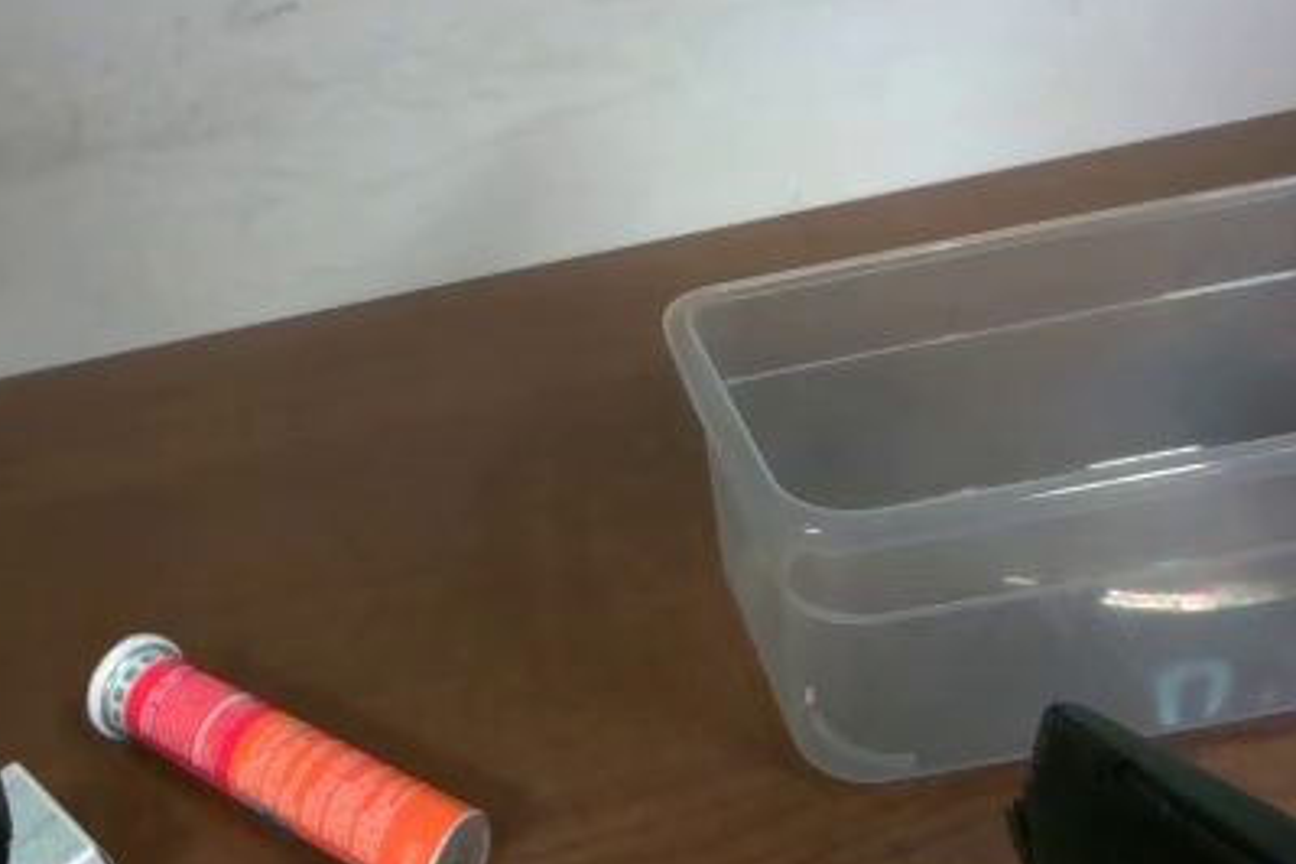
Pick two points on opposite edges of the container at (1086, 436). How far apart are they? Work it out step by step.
True span ≈ 15.8 cm
Edges: (1086, 219), (1178, 727)
Span in pixels = sqrt((1178 - 1086)^2 + (727 - 219)^2) = 516 px
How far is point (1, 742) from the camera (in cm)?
35.1
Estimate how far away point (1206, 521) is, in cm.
24.1
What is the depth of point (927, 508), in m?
0.234
